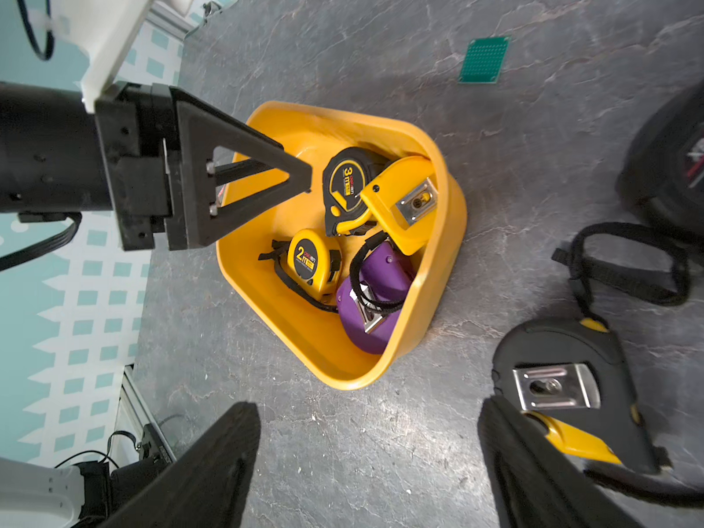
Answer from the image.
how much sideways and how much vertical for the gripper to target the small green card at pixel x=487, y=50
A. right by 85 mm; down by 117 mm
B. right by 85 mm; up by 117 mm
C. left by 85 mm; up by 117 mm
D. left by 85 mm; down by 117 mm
B
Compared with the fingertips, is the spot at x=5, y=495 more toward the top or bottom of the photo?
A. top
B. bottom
B
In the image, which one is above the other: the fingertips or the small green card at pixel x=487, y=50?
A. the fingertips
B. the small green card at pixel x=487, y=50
B
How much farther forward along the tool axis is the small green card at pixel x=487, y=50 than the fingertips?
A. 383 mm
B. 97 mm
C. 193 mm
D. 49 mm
C
